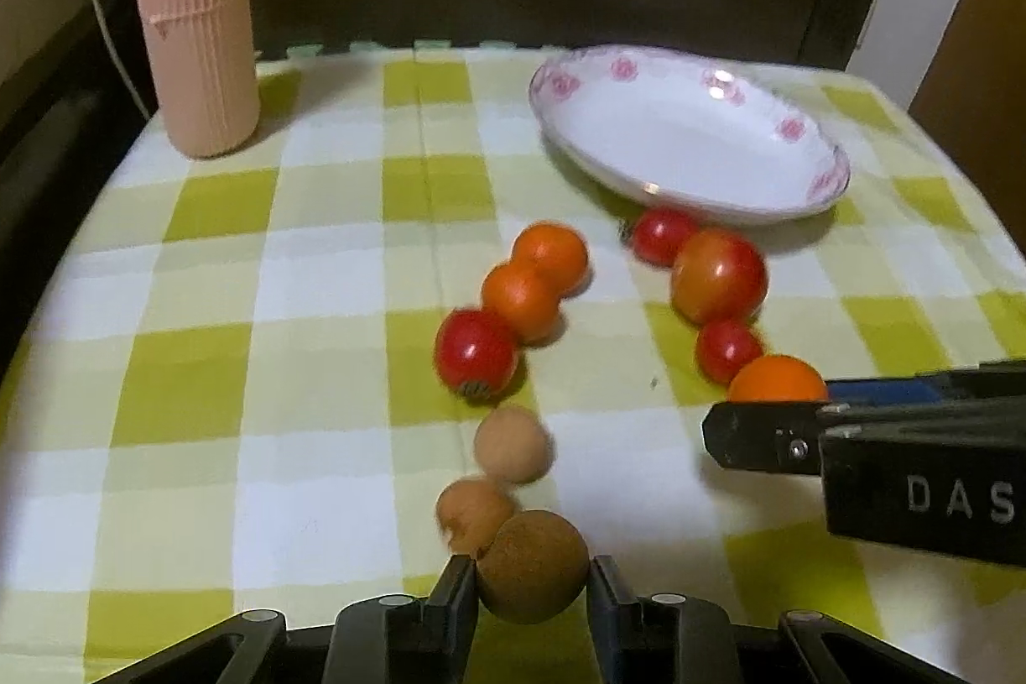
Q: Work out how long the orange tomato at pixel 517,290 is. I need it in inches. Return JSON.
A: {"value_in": 1.3}
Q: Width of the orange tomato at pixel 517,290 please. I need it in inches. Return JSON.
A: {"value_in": 0.9}
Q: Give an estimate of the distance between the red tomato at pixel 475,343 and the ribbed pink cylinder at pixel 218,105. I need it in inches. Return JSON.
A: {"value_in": 8.3}
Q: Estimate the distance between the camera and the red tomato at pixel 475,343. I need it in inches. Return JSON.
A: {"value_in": 8.6}
